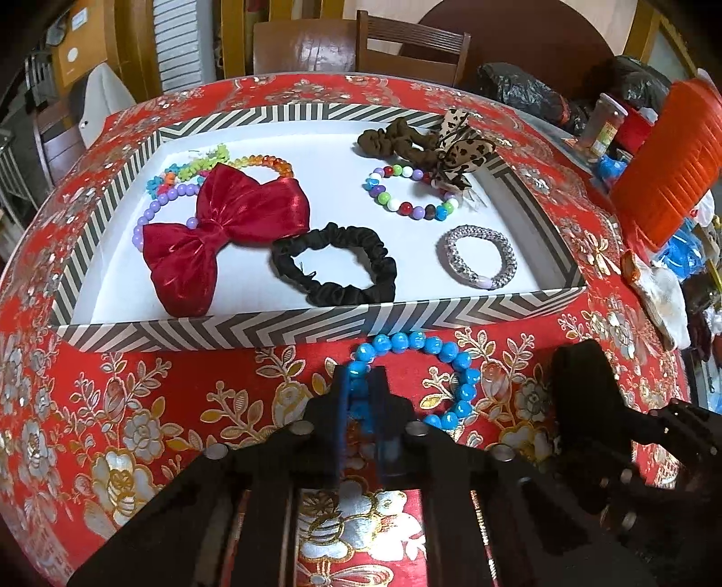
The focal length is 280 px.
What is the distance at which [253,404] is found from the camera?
11.7 cm

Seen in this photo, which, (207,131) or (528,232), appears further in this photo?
(207,131)

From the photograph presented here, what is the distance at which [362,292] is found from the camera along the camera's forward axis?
0.139 m

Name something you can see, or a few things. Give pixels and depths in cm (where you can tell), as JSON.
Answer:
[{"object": "black scrunchie", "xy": [334, 267], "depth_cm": 15.9}, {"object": "blue bead bracelet", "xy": [424, 370]}, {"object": "red floral tabletop", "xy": [158, 407], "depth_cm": 10.6}, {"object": "multicoloured bead bracelet", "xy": [411, 194]}, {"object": "leopard-print bow", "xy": [433, 145], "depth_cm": 22.0}, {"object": "red satin bow", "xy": [226, 235], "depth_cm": 14.5}]

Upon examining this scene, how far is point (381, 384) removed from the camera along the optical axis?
0.105m

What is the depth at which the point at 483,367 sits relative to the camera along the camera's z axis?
14.1cm

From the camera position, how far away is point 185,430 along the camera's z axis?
104 mm

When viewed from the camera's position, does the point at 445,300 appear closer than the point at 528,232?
Yes

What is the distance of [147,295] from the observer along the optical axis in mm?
133

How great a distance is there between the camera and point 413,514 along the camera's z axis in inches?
3.87

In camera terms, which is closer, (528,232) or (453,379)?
(453,379)

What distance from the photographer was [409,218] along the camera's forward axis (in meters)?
0.189

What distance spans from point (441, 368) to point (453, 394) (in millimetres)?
15

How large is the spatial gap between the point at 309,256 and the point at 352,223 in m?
0.040

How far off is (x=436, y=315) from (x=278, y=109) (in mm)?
239

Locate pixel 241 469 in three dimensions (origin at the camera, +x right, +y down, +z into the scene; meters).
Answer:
(-0.034, 0.047, 0.063)

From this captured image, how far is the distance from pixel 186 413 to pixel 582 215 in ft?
1.393

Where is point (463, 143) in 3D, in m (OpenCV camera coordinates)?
(0.076, -0.120, 0.173)
